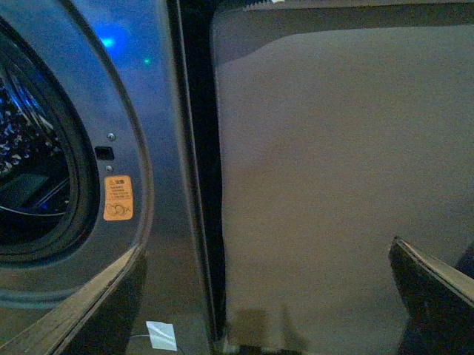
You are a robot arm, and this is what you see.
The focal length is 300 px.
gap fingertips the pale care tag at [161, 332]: 0.439 m
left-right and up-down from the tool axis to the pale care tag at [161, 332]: left: 0.127 m, down: 0.368 m
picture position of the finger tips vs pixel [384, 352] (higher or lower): higher
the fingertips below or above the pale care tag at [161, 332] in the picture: above
